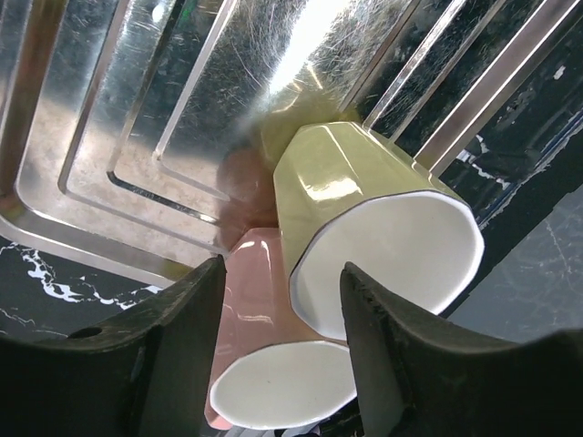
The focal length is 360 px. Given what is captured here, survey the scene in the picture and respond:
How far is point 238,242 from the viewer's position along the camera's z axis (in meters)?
0.261

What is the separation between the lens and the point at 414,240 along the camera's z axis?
167 millimetres

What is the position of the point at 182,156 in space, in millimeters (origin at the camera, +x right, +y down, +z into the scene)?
(-64, -41, 223)

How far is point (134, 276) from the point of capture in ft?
0.854

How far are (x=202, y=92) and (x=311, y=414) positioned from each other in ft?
0.650

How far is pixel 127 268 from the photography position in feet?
0.837

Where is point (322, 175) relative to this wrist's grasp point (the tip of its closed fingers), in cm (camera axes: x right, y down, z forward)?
(1.8, -3.9, 0.7)

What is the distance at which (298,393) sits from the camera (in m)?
0.211

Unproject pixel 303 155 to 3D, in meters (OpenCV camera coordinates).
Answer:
(0.010, -0.034, 0.184)

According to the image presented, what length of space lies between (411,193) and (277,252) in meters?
0.108

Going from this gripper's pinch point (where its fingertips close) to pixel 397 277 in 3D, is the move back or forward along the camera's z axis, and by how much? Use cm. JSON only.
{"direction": "forward", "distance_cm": 2.5}

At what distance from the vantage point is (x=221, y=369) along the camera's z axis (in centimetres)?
17.1

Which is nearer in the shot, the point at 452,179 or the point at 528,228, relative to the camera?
the point at 452,179

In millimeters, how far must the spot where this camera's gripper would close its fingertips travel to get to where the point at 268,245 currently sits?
80

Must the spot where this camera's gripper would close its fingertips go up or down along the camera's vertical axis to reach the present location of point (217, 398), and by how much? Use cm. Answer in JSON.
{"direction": "down", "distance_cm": 7.2}

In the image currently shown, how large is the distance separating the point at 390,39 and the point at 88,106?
0.175 m

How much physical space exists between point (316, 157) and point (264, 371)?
4.99 inches

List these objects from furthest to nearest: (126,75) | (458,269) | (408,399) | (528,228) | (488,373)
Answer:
1. (528,228)
2. (126,75)
3. (458,269)
4. (408,399)
5. (488,373)

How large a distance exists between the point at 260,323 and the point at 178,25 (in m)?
0.158

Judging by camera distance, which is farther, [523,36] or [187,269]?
[187,269]

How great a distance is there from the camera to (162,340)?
72 millimetres

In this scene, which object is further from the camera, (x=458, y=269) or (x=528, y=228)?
(x=528, y=228)

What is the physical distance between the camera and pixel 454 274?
0.159 metres

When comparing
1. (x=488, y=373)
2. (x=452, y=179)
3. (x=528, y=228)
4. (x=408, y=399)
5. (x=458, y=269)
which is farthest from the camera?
(x=528, y=228)

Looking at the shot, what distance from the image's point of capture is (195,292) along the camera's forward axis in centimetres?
10.1

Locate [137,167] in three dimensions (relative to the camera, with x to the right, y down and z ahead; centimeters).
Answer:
(-9.3, -3.3, 22.4)

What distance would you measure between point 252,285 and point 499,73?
0.202 metres
